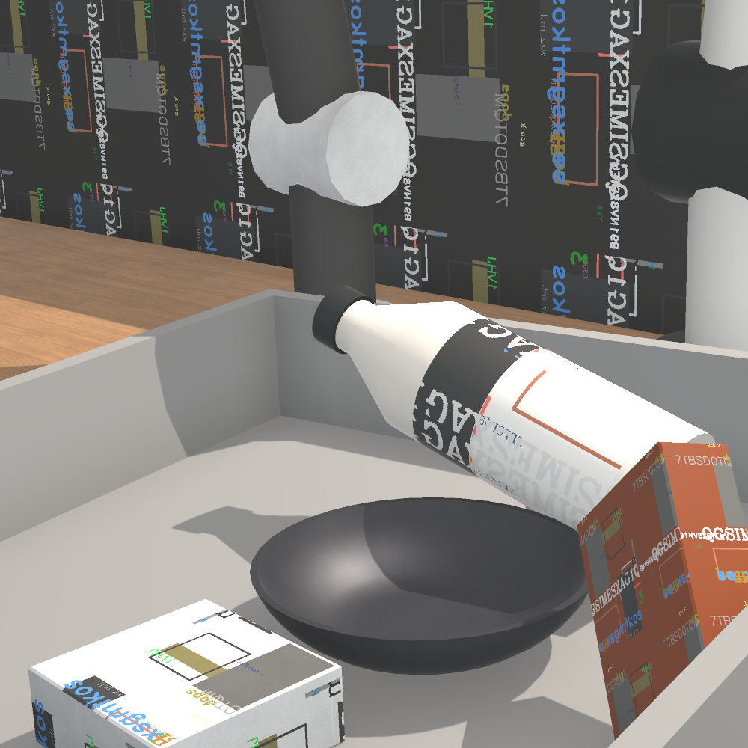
1. Hey, which is nearer the camera, the bowl at pixel (422, 583) or the box at pixel (188, 688)? Reply in plain English.
Weighing the bowl at pixel (422, 583) against the box at pixel (188, 688) for camera distance, the nearer is the box.
2. Give me the depth of the bottle at pixel (497, 401). In centimetres, please. Reply in plain English.
The camera sees the bottle at pixel (497, 401) at a depth of 62.8 cm.
3. Pixel (569, 735) or pixel (593, 9): which one is farther away from the camera? Reply in plain English.
Of pixel (569, 735) and pixel (593, 9), the one sitting further away is pixel (593, 9).
4. Depth ordering question: pixel (496, 744) in front of pixel (5, 159) relative to the camera? Reply YES or NO.
YES
5. What depth does the camera see pixel (248, 74) at, in centimetres? Reply in plain English.
Pixel (248, 74) has a depth from the camera of 124.5 cm.
